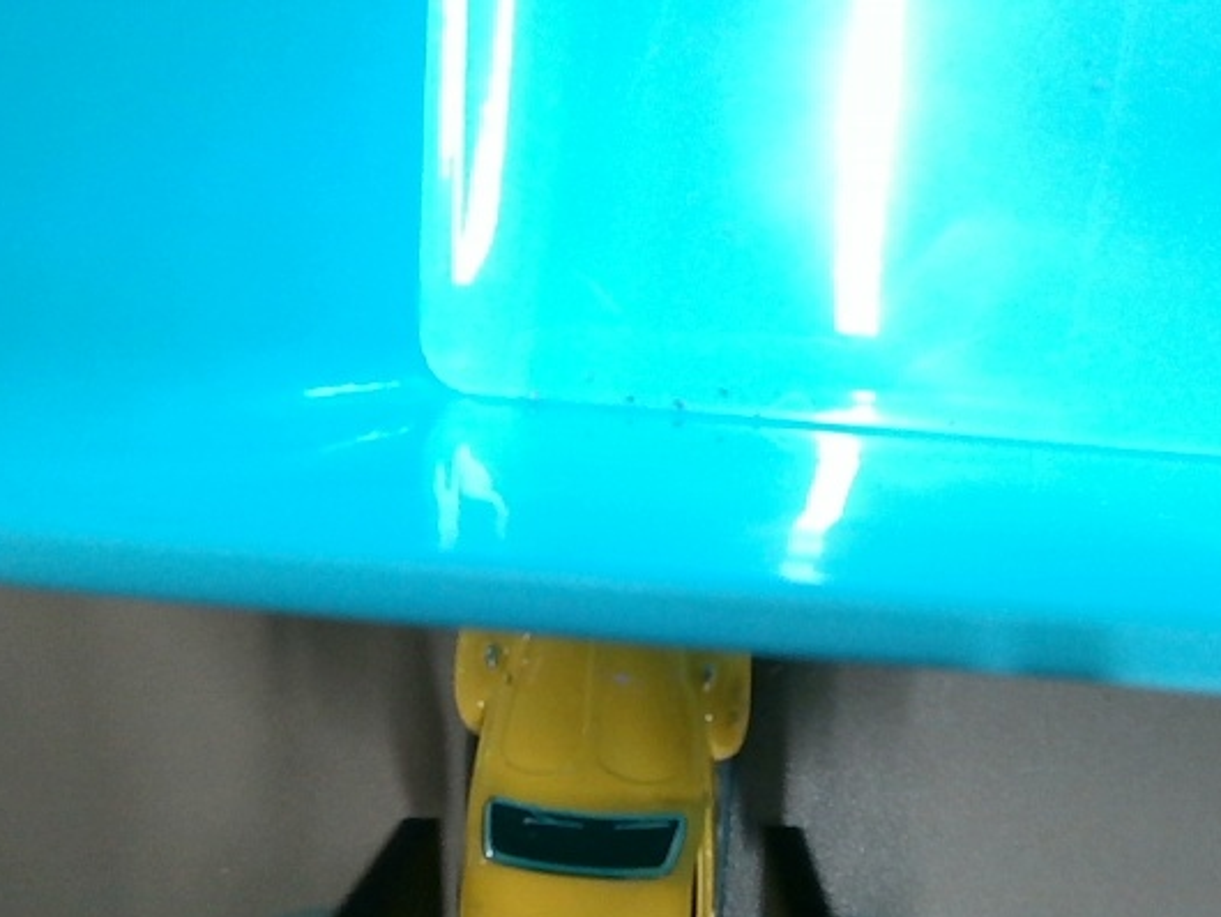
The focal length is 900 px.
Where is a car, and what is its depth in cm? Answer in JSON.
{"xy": [595, 816], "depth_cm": 13.0}
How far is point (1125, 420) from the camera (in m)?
0.149
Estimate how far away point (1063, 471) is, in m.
0.130
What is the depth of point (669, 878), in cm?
12.9
